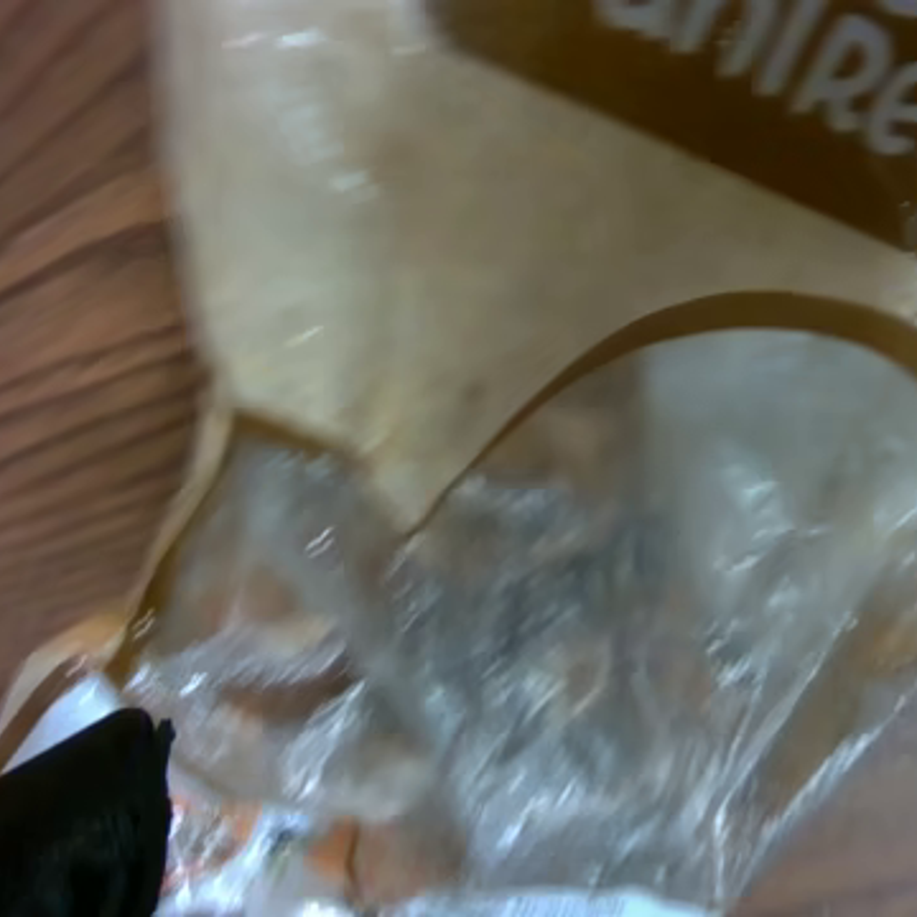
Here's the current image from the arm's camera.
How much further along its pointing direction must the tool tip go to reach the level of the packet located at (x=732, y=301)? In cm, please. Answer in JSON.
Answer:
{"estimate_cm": 4.1}
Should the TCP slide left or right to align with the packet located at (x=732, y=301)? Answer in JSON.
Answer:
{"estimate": "right"}
